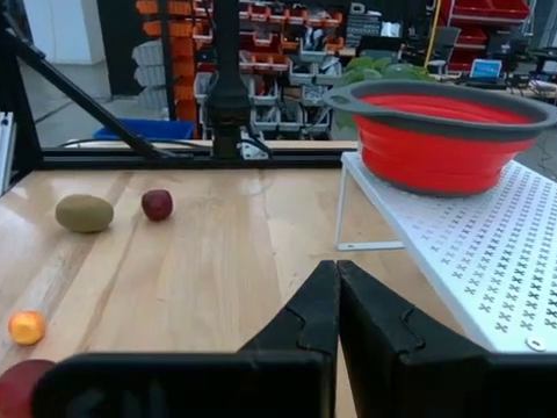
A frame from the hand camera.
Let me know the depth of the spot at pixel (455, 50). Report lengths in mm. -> 4643 millimeters
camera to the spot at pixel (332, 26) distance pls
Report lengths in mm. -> 2204 millimeters
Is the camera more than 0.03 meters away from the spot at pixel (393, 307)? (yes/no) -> Yes
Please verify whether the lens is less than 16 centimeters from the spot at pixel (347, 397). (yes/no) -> No
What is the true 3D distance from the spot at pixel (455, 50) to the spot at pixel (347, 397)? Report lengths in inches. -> 209.9 inches
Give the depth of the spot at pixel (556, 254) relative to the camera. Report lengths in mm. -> 267 millimeters
